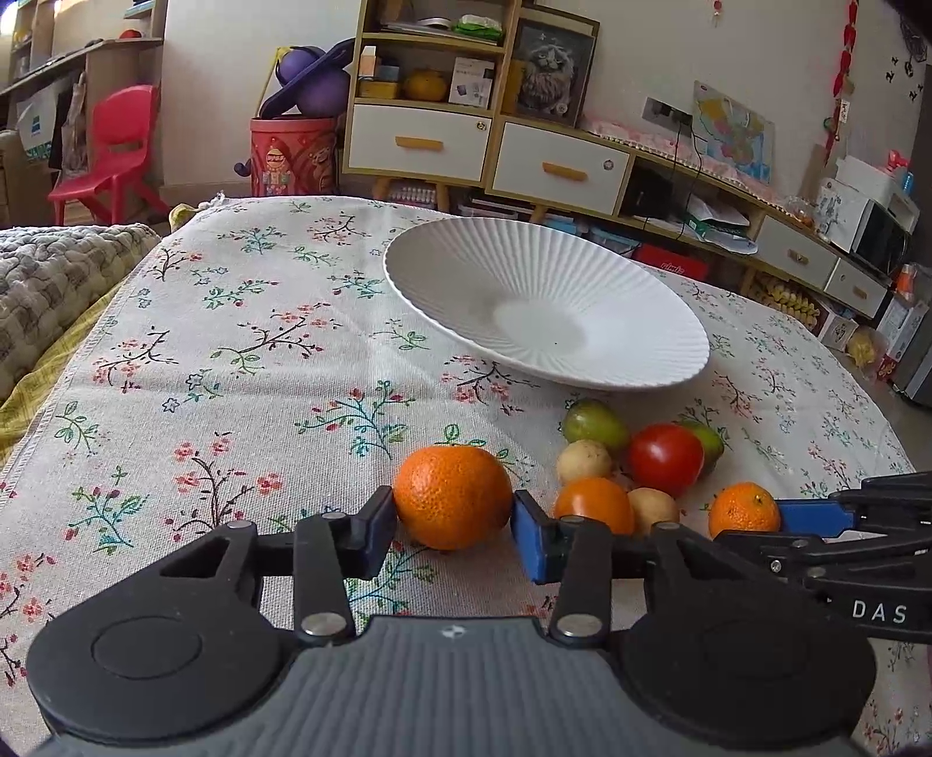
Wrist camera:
<question>hey which is further back, the white plate or the orange tomato at (x=590, y=498)
(A) the orange tomato (B) the white plate</question>
<answer>B</answer>
<question>What's the camera depth reading for the small orange at (x=451, y=492)?
(A) 7 cm (B) 13 cm (C) 27 cm (D) 3 cm</question>
<answer>B</answer>
<question>The cloth at (x=257, y=377) — depth?
(A) 20 cm (B) 5 cm (C) 10 cm</question>
<answer>A</answer>
<question>Would you mind estimating how wide the small orange at (x=451, y=492) is?
(A) 4 cm (B) 2 cm</question>
<answer>A</answer>
